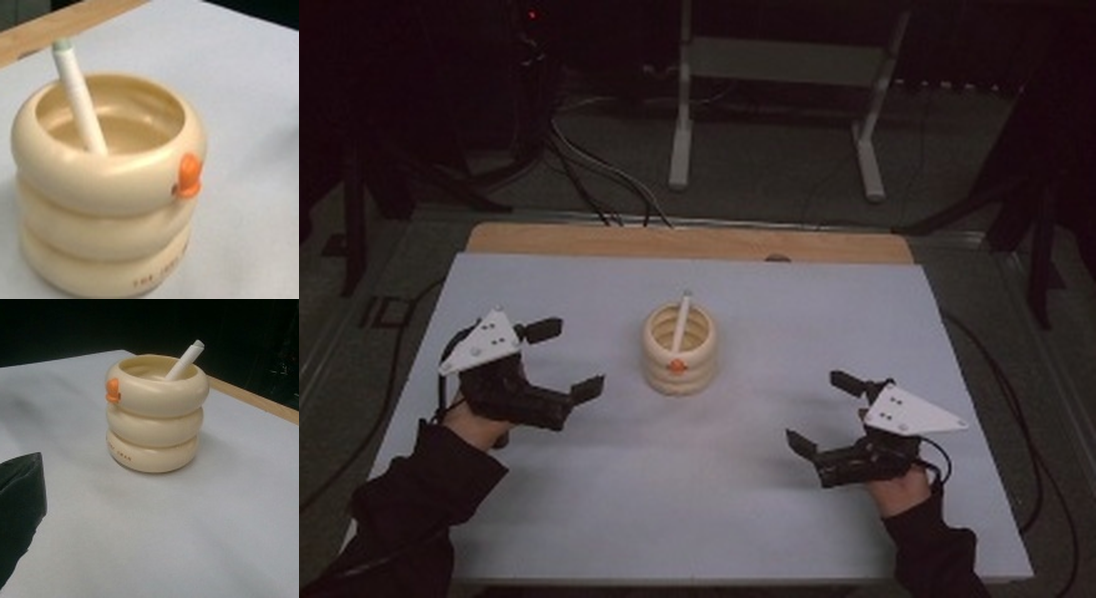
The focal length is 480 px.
nearest pick (the pen at (77, 97), point (172, 265)):
pen at (77, 97)
point (7, 198) depth estimate (cm):
32.9
the holder at (108, 185) depth (from camera) (cm):
21.8
point (86, 225) camera depth (cm):
23.5
range to point (269, 122) (cm):
43.5
measured depth of point (198, 93) (cm):
46.4
3D distance between point (7, 198) and point (269, 122) (cm):
23.9
point (56, 297) depth (from camera) (cm):
27.2
